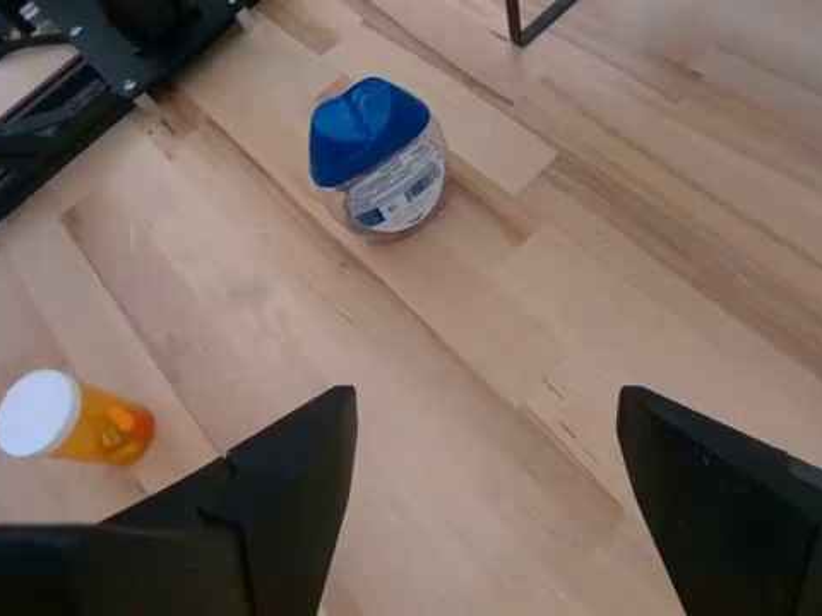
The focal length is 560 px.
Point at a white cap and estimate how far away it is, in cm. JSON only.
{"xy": [40, 408], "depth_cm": 27.9}
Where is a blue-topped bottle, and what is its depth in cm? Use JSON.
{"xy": [379, 154], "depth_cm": 27.9}
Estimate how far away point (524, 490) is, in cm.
27.5
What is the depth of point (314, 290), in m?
0.348
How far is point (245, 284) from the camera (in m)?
0.362
